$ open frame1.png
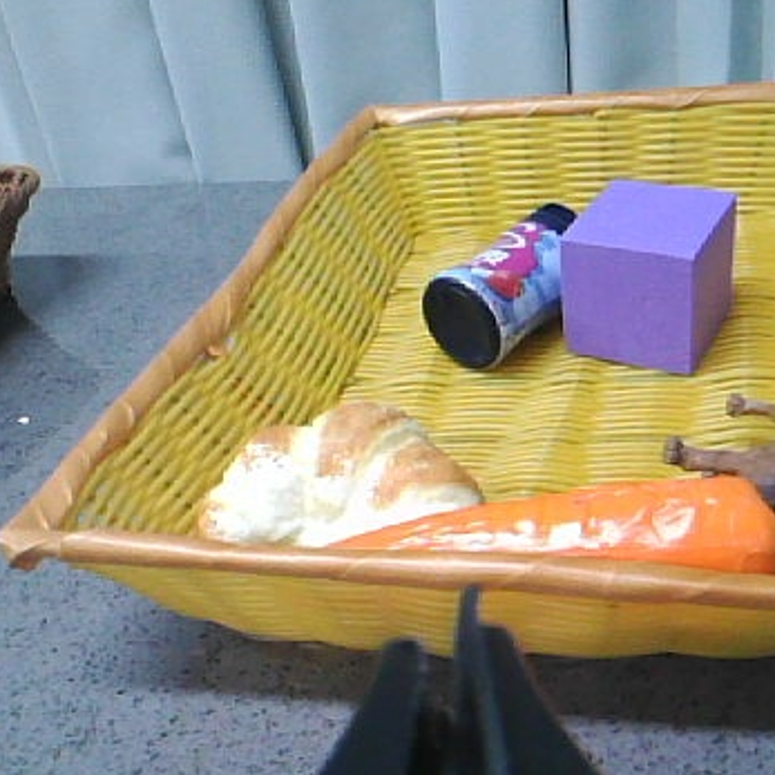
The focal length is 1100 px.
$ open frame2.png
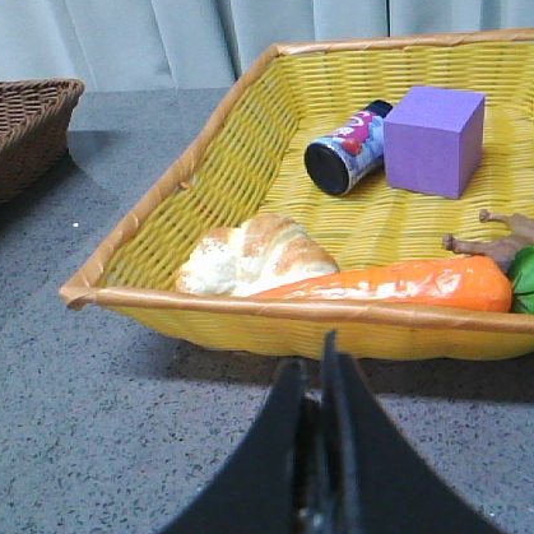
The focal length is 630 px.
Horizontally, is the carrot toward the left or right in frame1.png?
right
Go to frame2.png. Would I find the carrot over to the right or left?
right
